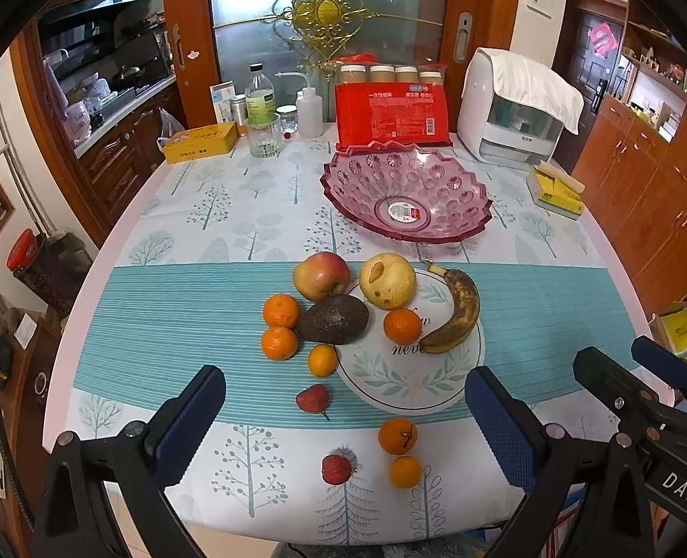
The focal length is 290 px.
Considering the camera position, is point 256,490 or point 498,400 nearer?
point 498,400

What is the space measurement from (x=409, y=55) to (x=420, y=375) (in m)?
0.783

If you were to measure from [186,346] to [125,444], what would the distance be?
30.7 cm

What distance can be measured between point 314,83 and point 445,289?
66.2cm

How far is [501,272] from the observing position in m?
0.413

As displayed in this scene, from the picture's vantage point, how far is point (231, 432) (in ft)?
0.875

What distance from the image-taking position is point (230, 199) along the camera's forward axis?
0.501 meters

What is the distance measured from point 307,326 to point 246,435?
14.2cm

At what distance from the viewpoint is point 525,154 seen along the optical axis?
23.24 inches

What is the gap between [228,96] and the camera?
0.620 m

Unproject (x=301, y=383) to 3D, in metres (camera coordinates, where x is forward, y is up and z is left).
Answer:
(0.307, -0.117, 0.048)

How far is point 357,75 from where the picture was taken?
0.503m

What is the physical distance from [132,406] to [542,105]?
0.921 metres

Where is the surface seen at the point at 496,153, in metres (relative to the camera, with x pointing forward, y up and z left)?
(0.599, 0.319, -0.384)

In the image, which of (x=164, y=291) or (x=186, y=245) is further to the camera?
(x=186, y=245)

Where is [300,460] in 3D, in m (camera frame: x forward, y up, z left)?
(0.255, -0.189, 0.045)

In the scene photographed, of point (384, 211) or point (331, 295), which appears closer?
point (331, 295)

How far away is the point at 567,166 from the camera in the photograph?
2.175m

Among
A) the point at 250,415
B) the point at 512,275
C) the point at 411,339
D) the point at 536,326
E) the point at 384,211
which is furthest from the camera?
the point at 384,211

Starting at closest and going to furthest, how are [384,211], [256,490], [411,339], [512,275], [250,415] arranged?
[256,490] < [250,415] < [411,339] < [512,275] < [384,211]

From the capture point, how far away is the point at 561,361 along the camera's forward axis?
1.045 feet

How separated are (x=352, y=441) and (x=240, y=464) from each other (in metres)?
0.126

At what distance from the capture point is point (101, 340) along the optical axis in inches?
12.43
